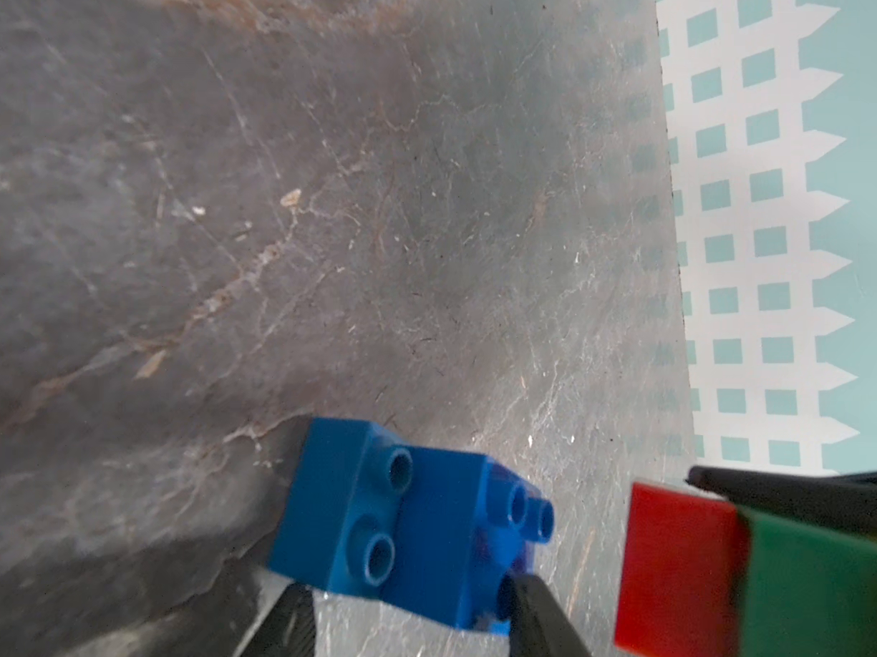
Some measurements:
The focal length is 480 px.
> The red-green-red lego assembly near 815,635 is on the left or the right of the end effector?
Right.
